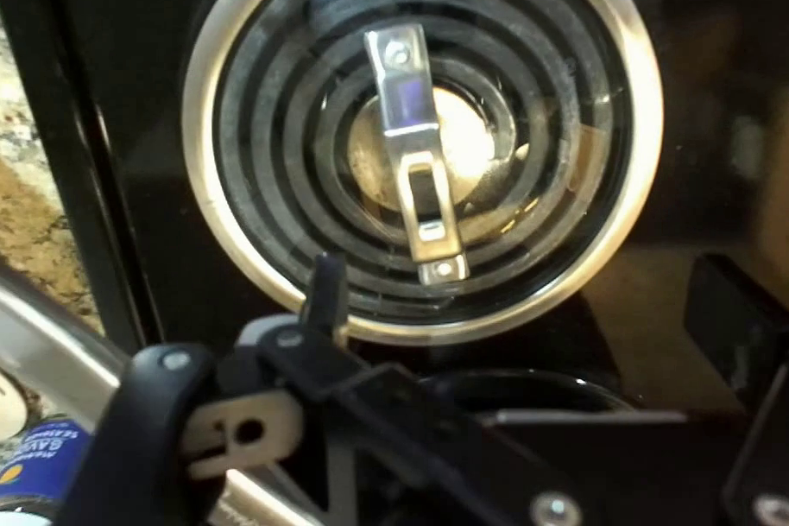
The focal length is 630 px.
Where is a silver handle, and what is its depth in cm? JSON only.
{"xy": [396, 43], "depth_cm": 20.7}
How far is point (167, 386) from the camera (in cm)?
10.1
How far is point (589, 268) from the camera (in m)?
0.260
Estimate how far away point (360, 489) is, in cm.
9.9
